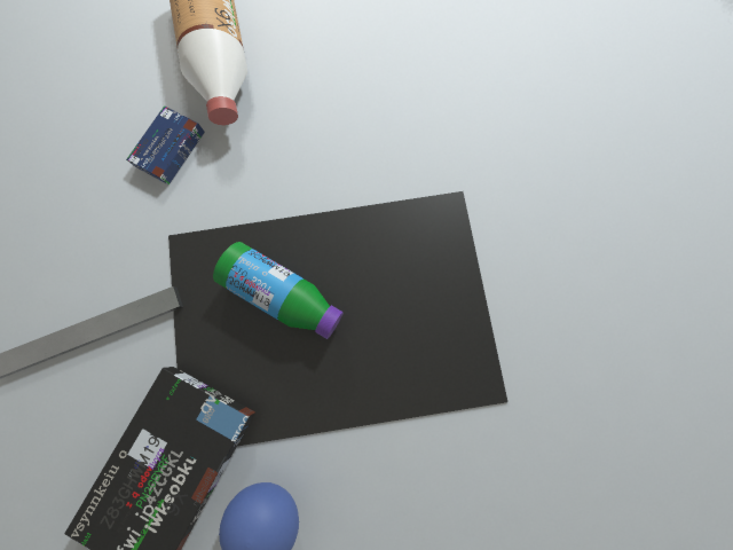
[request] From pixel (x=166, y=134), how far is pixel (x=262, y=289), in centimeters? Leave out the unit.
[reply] 21.4
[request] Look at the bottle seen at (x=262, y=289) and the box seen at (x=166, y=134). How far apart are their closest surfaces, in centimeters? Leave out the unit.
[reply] 11.9
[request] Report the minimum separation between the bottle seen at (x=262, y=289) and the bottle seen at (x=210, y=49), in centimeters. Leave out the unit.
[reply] 13.7
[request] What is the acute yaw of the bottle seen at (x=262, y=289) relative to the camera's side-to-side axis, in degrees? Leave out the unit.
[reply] 30
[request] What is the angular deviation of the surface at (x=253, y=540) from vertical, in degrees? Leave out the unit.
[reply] 81
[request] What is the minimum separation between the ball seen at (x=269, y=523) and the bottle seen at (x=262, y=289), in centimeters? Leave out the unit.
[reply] 13.6
